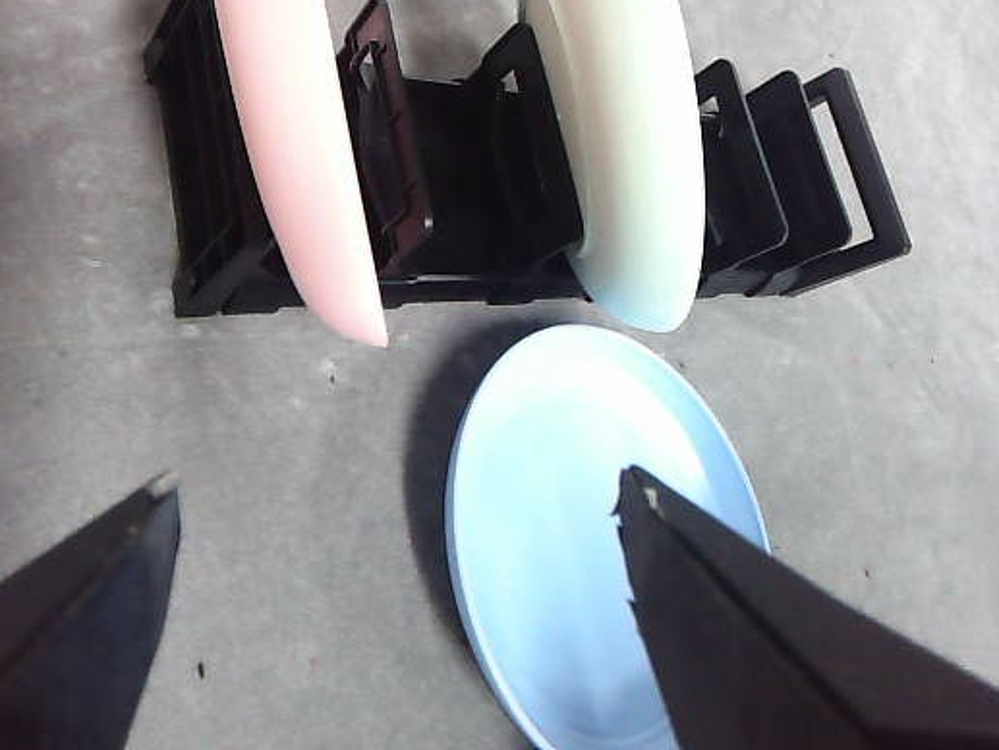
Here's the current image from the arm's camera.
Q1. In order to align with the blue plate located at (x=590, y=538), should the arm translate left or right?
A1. right

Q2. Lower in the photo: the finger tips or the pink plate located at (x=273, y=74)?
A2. the finger tips

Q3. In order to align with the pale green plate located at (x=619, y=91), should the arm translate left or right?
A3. right

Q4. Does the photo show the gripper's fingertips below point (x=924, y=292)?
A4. yes

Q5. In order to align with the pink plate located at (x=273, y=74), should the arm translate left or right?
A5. left

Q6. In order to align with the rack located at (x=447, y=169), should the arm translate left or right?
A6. right

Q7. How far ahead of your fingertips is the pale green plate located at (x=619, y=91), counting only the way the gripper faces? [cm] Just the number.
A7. 20.2

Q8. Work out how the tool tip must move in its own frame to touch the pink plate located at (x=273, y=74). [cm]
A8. left: 3.4, up: 4.3 and forward: 12.3

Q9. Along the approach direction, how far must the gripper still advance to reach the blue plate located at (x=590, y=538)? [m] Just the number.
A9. 0.240

